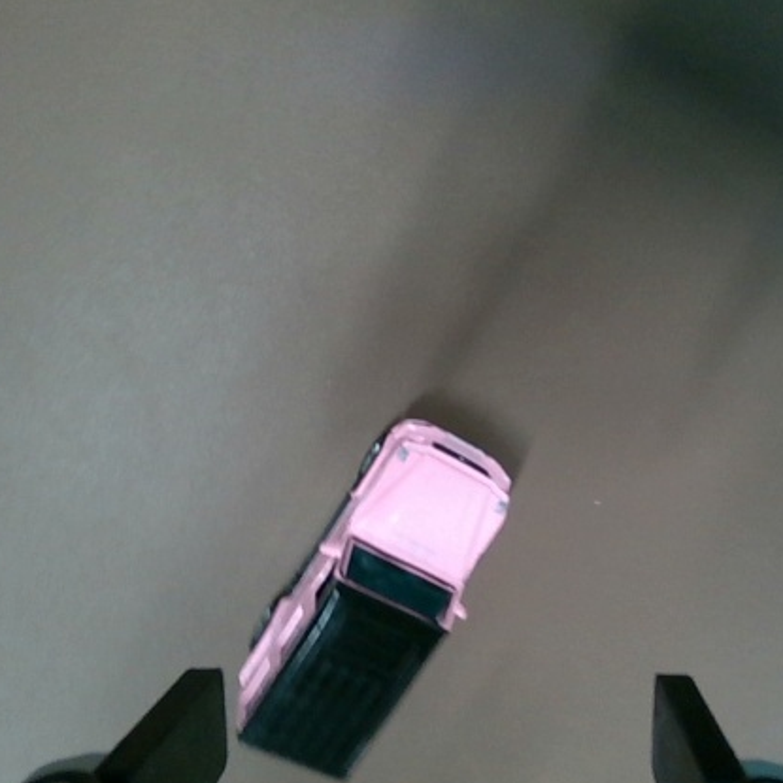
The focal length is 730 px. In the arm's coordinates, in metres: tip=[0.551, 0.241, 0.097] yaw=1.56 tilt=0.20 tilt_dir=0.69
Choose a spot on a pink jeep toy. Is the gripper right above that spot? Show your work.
Pink jeep toy: pixel (344, 640)
Spot straight below the gripper: (434, 605)
Gap right in the image: about -0.025 m
Gap up in the image: about -0.008 m
Image right, in the arm's axes = (cos(yaw), sin(yaw)) = (cos(1.56), sin(1.56)) = (0.011, 1.000)
Image up, in the arm's axes = (-sin(yaw), cos(yaw)) = (-1.000, 0.011)
Move = gap right * image right + gap up * image up = -0.025 * (0.011, 1.000) + (-0.008) * (-1.000, 0.011) = (0.008, -0.025) m
Goal = tip + move = (0.551, 0.241) + (0.008, -0.025) = (0.559, 0.216) m
Length of the move = sqrt(0.008^2 + (-0.025)^2) = 0.026 m
Lined up (within 0.02 m)? 0.026 >= 0.02, so no
